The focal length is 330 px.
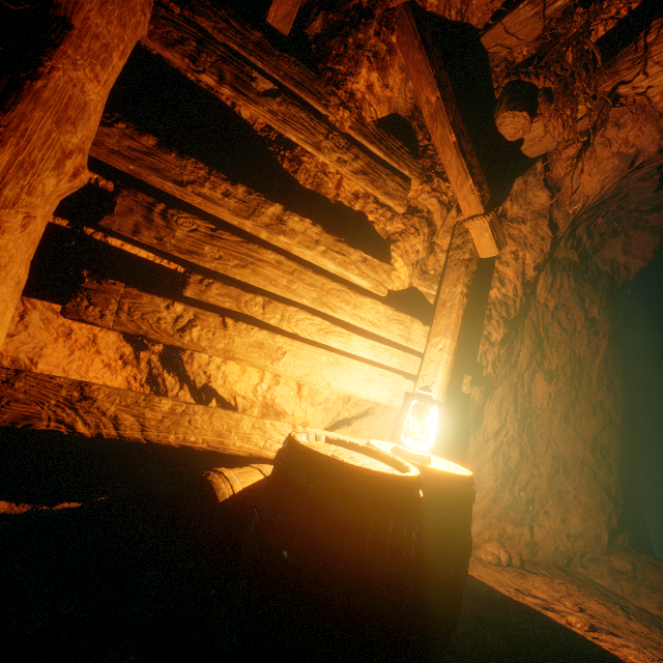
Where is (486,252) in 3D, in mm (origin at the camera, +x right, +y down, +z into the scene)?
(1231, -630, 2635)

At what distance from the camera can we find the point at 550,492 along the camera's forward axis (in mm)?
4250

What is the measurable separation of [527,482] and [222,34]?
17.3 ft

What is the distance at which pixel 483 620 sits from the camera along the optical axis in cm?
241

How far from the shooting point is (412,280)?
298cm

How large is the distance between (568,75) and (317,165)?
1.66 meters

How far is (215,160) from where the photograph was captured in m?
2.24

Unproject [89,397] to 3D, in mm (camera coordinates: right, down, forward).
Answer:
(-1188, 323, 1628)

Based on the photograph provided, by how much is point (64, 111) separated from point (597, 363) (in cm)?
602

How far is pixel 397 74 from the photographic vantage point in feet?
7.97

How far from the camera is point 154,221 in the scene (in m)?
1.79

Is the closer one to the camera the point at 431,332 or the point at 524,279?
the point at 431,332

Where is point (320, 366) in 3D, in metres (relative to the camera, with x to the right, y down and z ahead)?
(-0.07, 0.24, 2.29)

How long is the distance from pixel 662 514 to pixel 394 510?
28.7ft

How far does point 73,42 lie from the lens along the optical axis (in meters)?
1.34

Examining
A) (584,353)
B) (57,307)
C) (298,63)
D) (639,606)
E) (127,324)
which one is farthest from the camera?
(584,353)

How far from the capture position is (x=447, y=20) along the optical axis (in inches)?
91.7

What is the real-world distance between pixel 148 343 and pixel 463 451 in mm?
3518

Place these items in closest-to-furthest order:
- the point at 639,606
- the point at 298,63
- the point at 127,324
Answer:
the point at 127,324 < the point at 298,63 < the point at 639,606

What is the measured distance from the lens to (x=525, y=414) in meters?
4.22

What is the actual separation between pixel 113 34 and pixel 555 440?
18.5 feet

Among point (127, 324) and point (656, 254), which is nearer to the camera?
point (127, 324)
